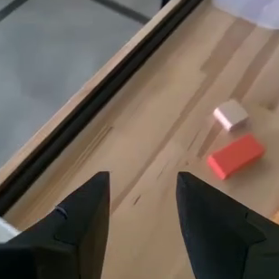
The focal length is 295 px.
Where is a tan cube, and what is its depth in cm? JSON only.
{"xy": [230, 115], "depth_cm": 36.3}
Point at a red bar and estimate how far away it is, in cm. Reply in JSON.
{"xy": [235, 156], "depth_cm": 33.5}
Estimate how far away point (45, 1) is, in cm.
182.4
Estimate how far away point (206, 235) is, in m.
0.079
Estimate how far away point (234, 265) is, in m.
0.066
